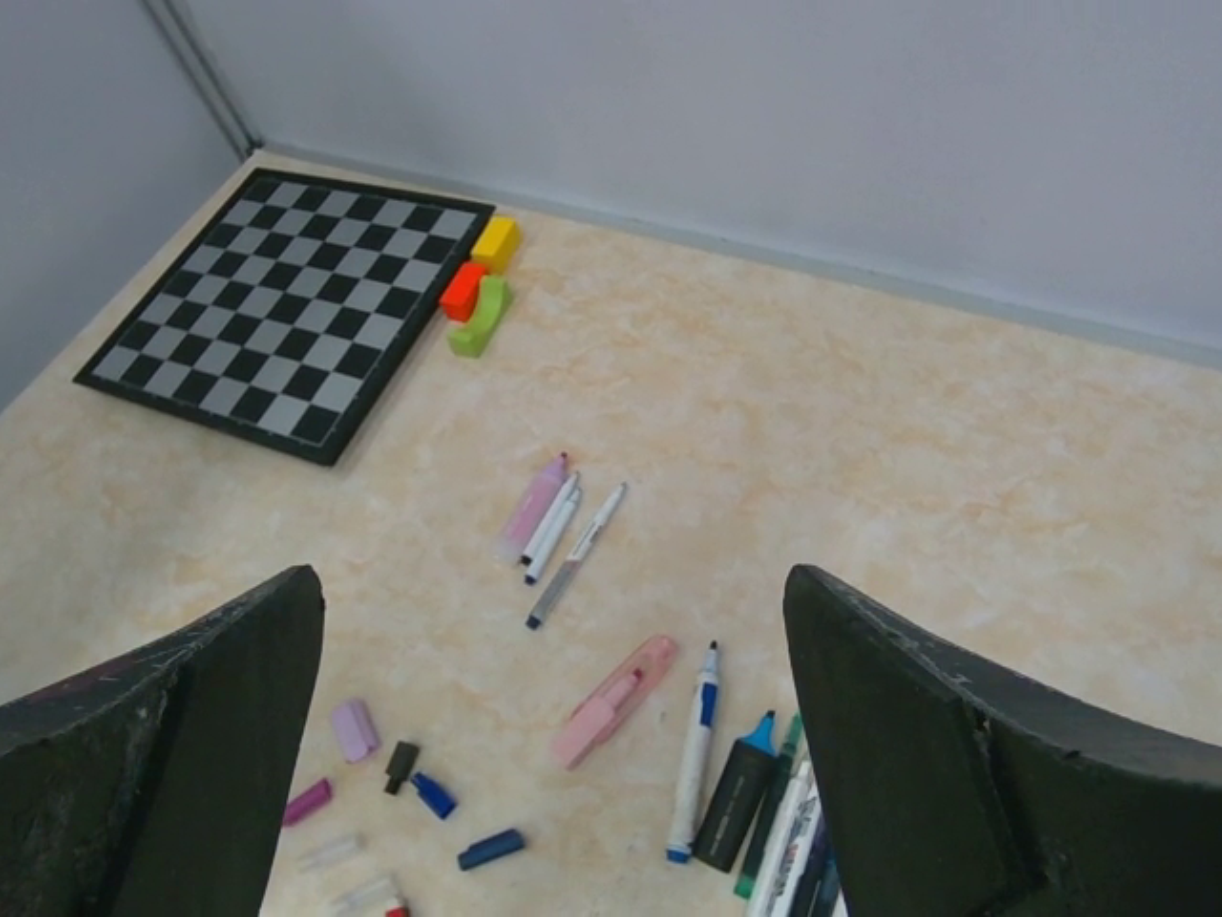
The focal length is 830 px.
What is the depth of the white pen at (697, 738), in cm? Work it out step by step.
Actual span ≈ 13.8 cm
Edge pixels: (677, 863), (714, 640)
Span in the image = √((714 − 677)² + (863 − 640)²) = 226 px
Depth = focal length × actual span / span in the image = 830 × 13.8 / 226 = 50.7 cm
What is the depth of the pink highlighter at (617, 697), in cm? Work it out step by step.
Actual span ≈ 10.7 cm
Edge pixels: (556, 759), (672, 643)
Span in the image = √((672 − 556)² + (759 − 643)²) = 164 px
Depth = focal length × actual span / span in the image = 830 × 10.7 / 164 = 54.2 cm
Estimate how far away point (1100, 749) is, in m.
0.069
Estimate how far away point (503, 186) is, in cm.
86.2
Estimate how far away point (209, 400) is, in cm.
74.5
